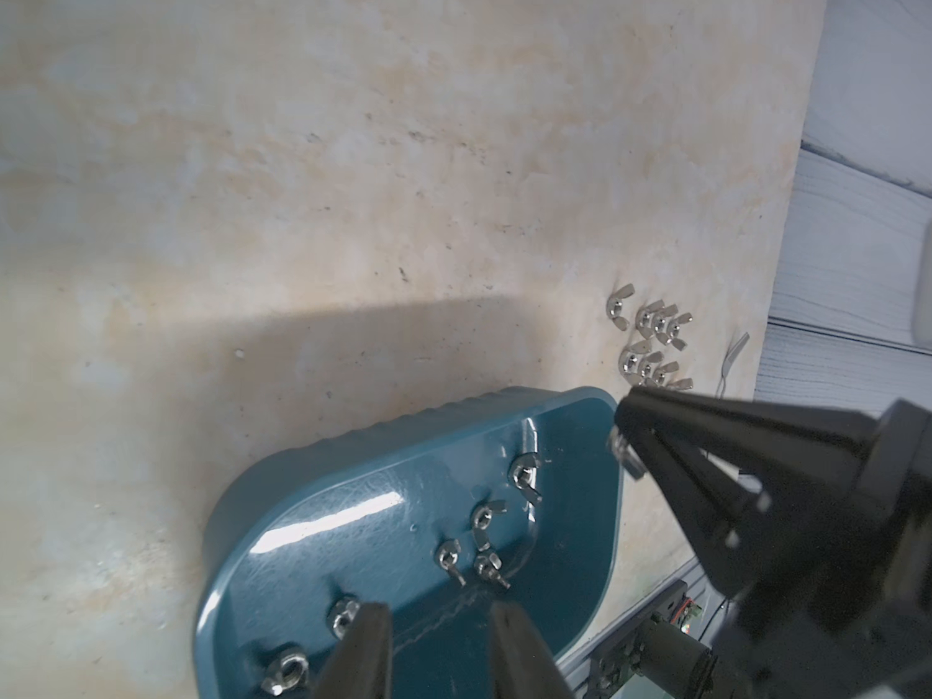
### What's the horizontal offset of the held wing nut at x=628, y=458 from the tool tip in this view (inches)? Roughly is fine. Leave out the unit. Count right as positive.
3

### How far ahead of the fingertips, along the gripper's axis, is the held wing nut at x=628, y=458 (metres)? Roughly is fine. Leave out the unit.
0.08

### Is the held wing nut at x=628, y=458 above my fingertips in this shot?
yes

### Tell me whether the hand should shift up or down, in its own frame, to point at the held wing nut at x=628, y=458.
down

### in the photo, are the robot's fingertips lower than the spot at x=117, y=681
no

